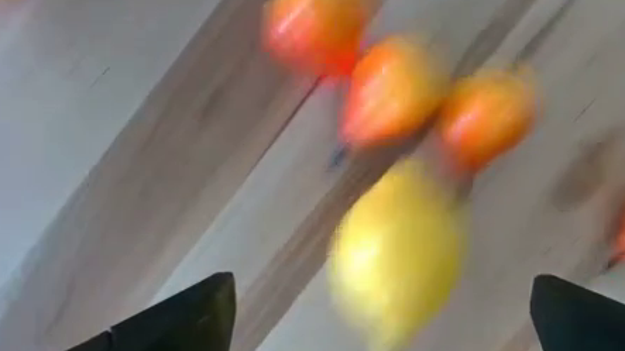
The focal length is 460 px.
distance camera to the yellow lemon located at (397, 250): 5.7 in
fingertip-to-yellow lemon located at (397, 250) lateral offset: right 0.3 in
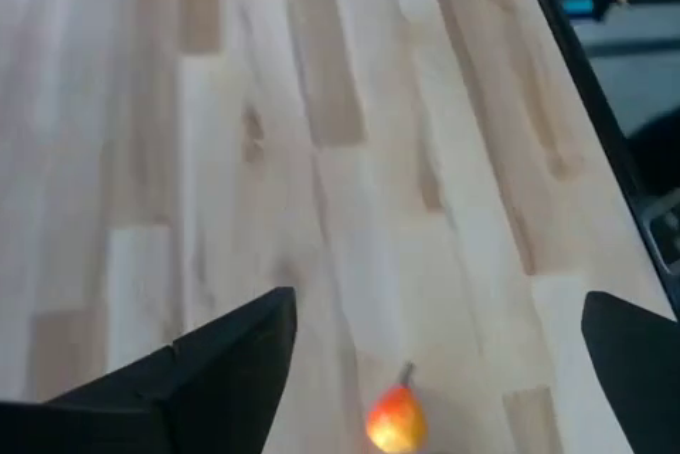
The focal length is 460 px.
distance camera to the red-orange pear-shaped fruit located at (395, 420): 9.5 in
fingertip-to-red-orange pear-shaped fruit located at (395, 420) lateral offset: left 0.5 in
